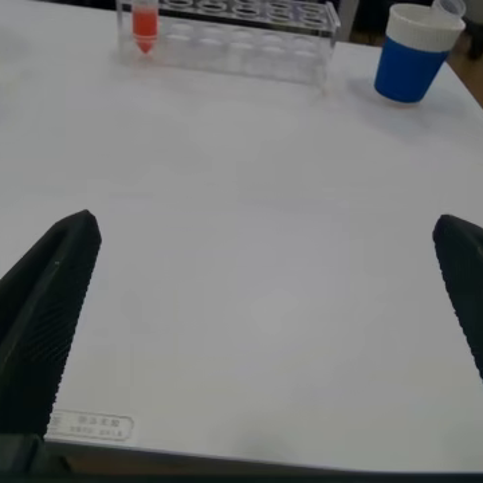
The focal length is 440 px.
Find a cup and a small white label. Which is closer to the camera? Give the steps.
Cup: pixel (423, 27), depth ≈ 43.2 cm
Small white label: pixel (108, 428), depth ≈ 21.4 cm
Depths: 21.4 < 43.2
Closer: small white label
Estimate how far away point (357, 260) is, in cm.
31.7
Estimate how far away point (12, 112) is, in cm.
40.4
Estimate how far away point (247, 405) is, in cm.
23.1
